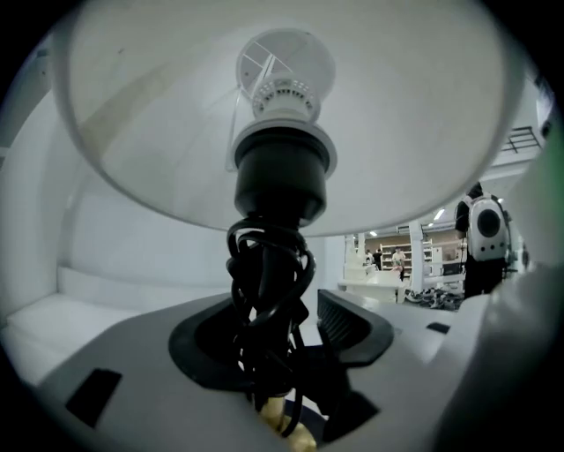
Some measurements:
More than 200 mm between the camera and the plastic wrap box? no plastic wrap box in view
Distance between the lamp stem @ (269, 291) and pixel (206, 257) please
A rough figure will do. 381 mm
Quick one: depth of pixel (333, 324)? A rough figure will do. 79 mm
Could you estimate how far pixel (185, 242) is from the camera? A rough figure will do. 341 mm
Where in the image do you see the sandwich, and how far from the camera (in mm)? not in this picture
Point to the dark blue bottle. not in the image
